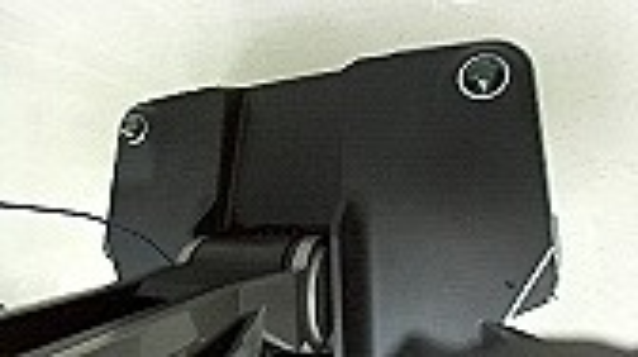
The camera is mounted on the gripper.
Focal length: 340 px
The range from the camera to point (55, 317) is 23.4 cm.
The range from the camera to point (381, 100) is 43.1 cm.
The range from the camera to point (446, 93) is 40.7 cm.
The range from the camera to point (495, 96) is 39.0 cm.
